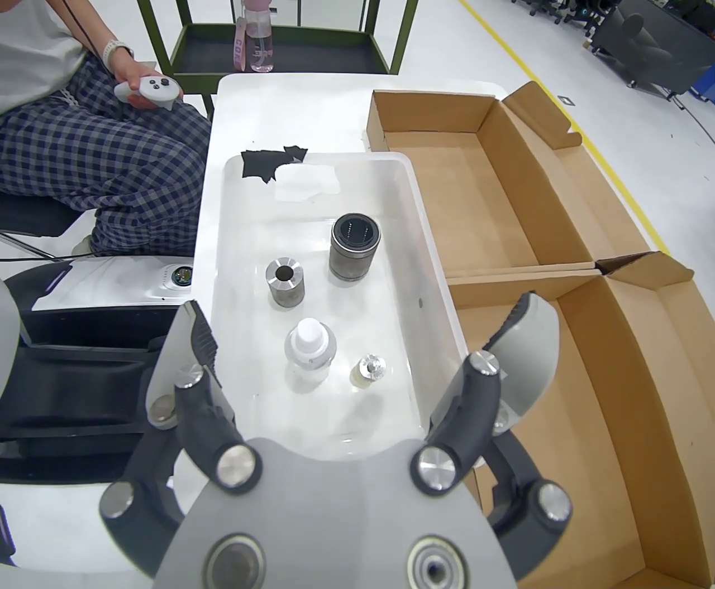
The span of the dark bearing from edge to edge is 47 mm.
A straight line from the grey sleeve @ x=286, y=282 to the dark bearing @ x=354, y=247 would be 77 mm long.
The maximum extent of the dark bearing is roughly 81 mm.
The dark bearing is at a depth of 271 mm.
